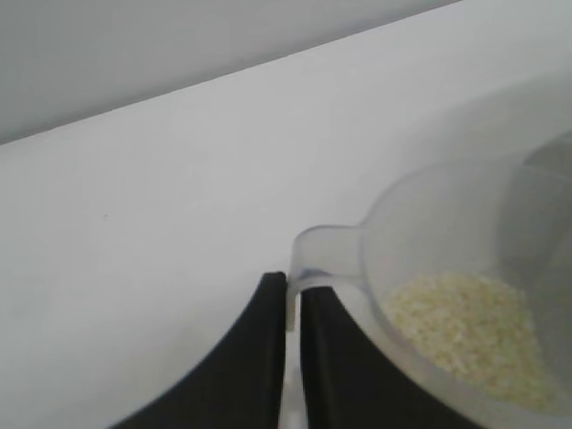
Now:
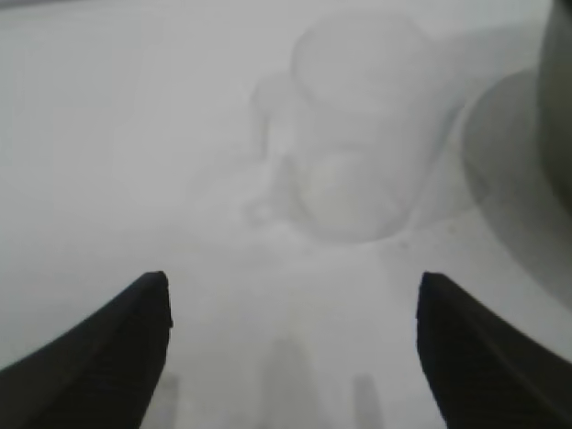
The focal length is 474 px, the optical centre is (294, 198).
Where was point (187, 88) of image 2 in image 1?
[142, 231]
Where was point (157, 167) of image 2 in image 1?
[103, 362]
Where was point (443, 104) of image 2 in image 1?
[463, 199]
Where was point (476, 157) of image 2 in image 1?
[524, 274]
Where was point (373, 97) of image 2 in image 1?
[372, 205]
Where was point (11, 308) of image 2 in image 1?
out of view
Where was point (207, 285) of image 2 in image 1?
out of view
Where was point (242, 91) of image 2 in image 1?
[210, 223]
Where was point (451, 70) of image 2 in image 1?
[462, 149]
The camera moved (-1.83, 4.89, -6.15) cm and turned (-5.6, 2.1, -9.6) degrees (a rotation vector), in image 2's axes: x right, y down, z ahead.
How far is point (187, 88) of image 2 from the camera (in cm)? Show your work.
Same point in image 1: (142, 231)
Lens distortion: small
Corrected for the turn = (142, 231) rotated by (5.6, -2.1, 9.6) degrees = (123, 157)
Shift in y = 157 - 88 = 69 px
Pixels from centre = 157 - 198 = -41 px
Depth = (focal length * move down - pixels from centre * move ahead) / shift = (474 * 4.89 - (-41) * (-6.15)) / 69 = (2317.86 - 252.15) / 69 = 2065.71 / 69 = 29.9 cm
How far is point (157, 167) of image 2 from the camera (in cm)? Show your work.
Same point in image 1: (103, 362)
Lens distortion: small
Corrected for the turn = (103, 362) rotated by (5.6, -2.1, 9.6) degrees = (67, 279)
Shift in y = 279 - 167 = 112 px
Pixels from centre = 279 - 198 = 81 px
Depth = (focal length * move down - pixels from centre * move ahead) / shift = (474 * 4.89 - 81 * (-6.15)) / 112 = (2317.86 - (-498.15)) / 112 = 2816.01 / 112 = 25.1 cm
